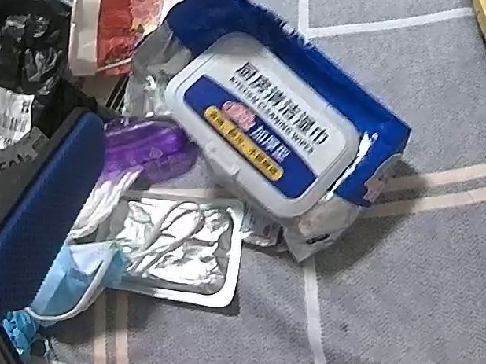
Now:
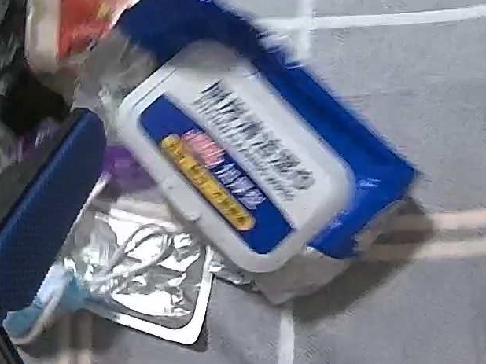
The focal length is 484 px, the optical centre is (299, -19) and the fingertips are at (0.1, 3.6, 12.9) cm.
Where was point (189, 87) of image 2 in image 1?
[224, 68]
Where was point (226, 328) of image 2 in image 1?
[257, 289]
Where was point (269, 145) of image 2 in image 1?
[292, 110]
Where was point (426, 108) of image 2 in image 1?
[410, 90]
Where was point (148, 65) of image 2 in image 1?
[186, 57]
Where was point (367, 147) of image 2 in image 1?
[370, 110]
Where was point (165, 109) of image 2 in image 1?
[206, 87]
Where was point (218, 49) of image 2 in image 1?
[246, 39]
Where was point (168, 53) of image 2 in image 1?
[204, 45]
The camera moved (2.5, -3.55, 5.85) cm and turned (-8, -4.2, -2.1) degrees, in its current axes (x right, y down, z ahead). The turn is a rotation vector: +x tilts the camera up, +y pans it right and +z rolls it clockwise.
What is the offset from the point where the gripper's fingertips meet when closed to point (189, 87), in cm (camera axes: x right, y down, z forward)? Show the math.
Same point in image 1: (224, 68)
Lens distortion: small
With the camera's turn undone = (224, 68) rotated by (8, 4.2, 2.1) degrees = (259, -3)
Disparity in y = -3 - 87 = -90 px
Pixels from centre = -3 - (-19) = 16 px
Depth = (focal length * move down - pixels from centre * move ahead) / disparity = (484 * (-3.55) - 16 * 5.85) / (-90) = (-1718.2 - 93.6) / (-90) = -1811.8 / (-90) = 20.1 cm
Right of the camera: about -4.7 cm
Down from the camera: about 4.5 cm
From the fingertips = (right, down, depth) - fingertips = (-4.7, 4.5, 20.1) - (0.1, 3.6, 12.9) = (-4.8, 0.9, 7.2) cm
If I closed now, would that point be between the fingertips? no
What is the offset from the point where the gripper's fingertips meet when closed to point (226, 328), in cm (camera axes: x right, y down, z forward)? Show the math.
Same point in image 1: (257, 289)
Lens distortion: too large to triangulate
Estimated depth: about 19.5 cm
Right of the camera: about -3.6 cm
Down from the camera: about 17.4 cm
From the fingertips = (right, down, depth) - fingertips = (-3.6, 17.4, 19.5) - (0.1, 3.6, 12.9) = (-3.7, 13.8, 6.6) cm
If I closed now, would that point be between the fingertips? no
